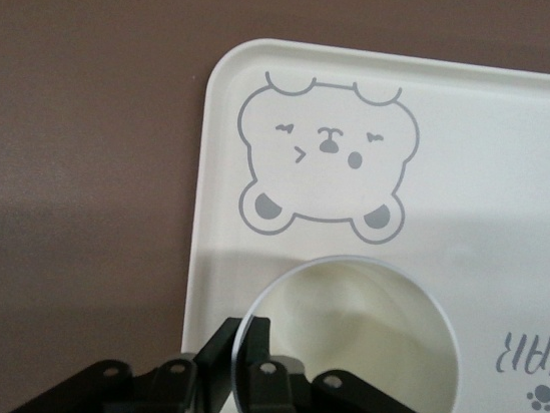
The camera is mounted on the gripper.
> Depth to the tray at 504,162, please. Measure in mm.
232 millimetres.
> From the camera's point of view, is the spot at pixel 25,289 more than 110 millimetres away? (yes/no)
Yes.
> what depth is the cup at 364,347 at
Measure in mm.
204 millimetres.
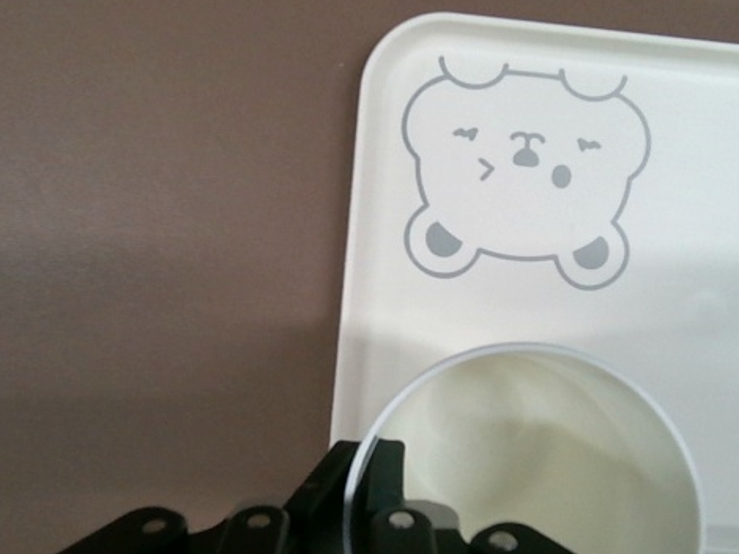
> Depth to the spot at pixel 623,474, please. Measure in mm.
175 millimetres.
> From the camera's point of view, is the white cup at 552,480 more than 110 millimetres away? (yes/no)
Yes.
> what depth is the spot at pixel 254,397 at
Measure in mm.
257 millimetres.
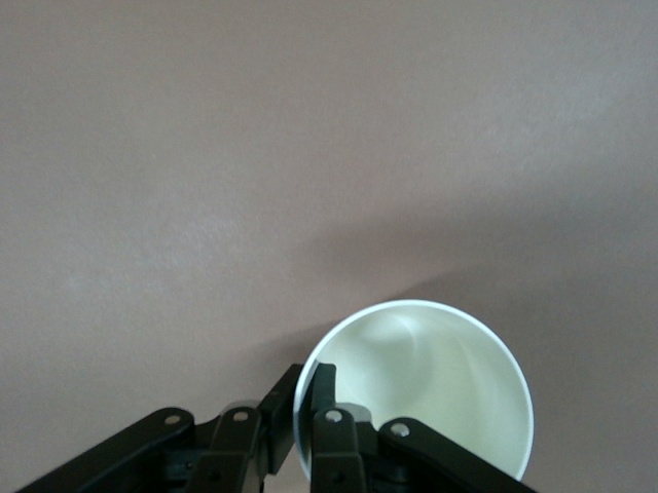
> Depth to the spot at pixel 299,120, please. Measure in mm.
210 millimetres.
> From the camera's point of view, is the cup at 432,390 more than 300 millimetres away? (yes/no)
No.
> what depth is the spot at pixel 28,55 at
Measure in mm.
209 millimetres.
